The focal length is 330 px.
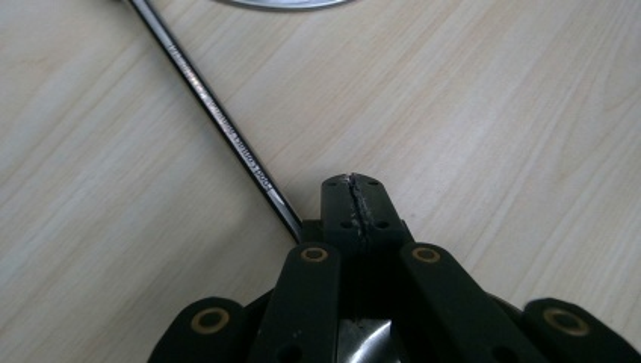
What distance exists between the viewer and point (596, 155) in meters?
0.141

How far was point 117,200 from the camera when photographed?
108mm

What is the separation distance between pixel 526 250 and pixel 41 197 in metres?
0.177

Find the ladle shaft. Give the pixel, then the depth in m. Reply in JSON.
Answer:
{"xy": [219, 120], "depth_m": 0.113}

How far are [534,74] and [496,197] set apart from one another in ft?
0.188

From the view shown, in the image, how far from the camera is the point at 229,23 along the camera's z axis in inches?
4.70

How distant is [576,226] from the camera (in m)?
0.136

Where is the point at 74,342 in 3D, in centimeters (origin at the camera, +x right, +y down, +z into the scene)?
(-7.6, 5.1, 10.2)

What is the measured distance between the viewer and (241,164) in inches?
4.53

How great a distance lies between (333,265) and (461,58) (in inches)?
4.38

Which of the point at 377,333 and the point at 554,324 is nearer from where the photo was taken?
the point at 554,324

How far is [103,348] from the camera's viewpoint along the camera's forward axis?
103 mm

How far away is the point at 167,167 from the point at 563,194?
15.7 centimetres

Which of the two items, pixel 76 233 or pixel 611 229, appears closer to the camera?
pixel 76 233

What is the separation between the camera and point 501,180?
0.434 ft

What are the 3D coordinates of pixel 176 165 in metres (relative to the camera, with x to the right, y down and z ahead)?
(-0.049, -0.005, 0.112)

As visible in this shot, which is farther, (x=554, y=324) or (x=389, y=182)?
(x=389, y=182)

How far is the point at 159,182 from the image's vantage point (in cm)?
11.0
